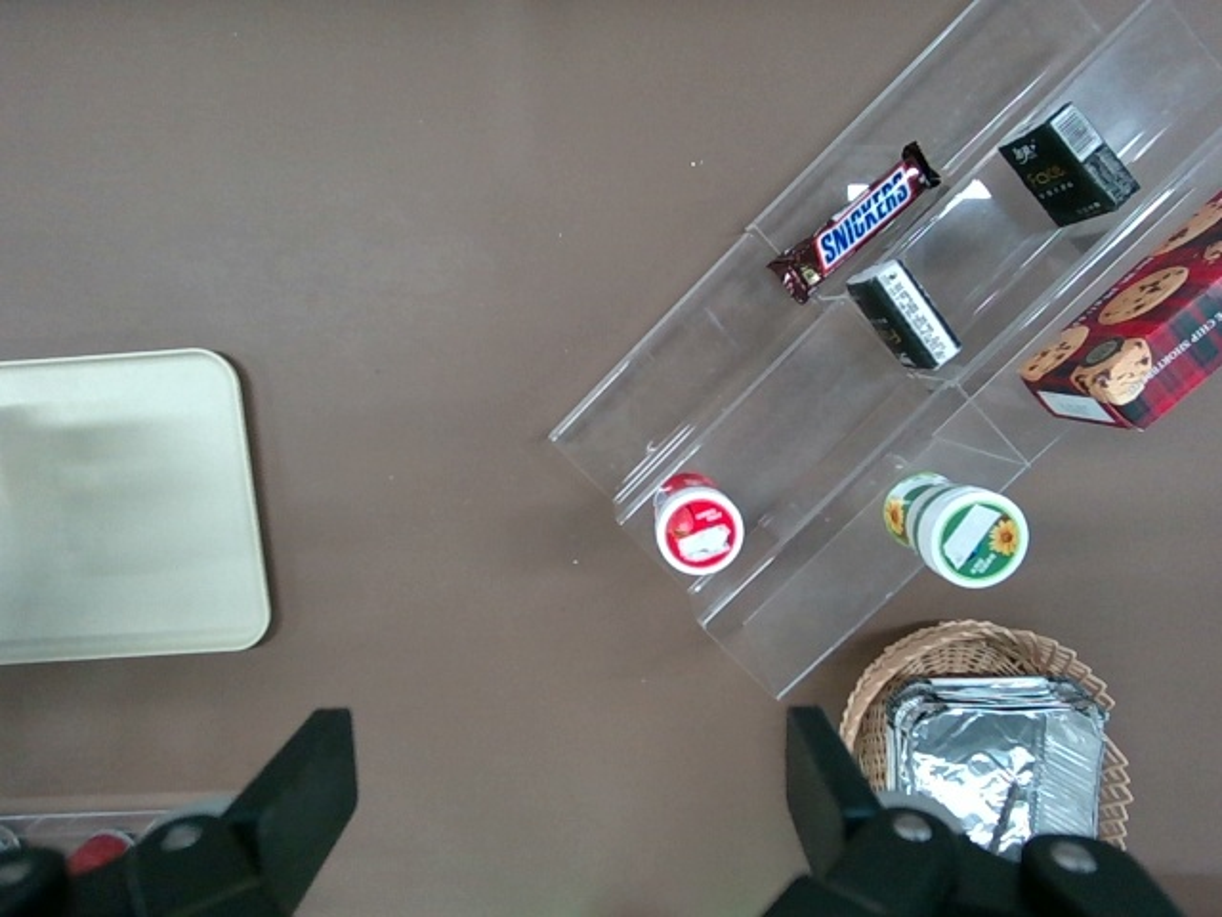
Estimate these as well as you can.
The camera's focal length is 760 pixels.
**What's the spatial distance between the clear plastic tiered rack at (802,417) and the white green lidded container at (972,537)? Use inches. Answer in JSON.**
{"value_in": 9.6}

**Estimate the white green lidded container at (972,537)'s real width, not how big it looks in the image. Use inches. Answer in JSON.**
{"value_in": 1.8}

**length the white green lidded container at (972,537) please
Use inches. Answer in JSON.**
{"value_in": 3.5}

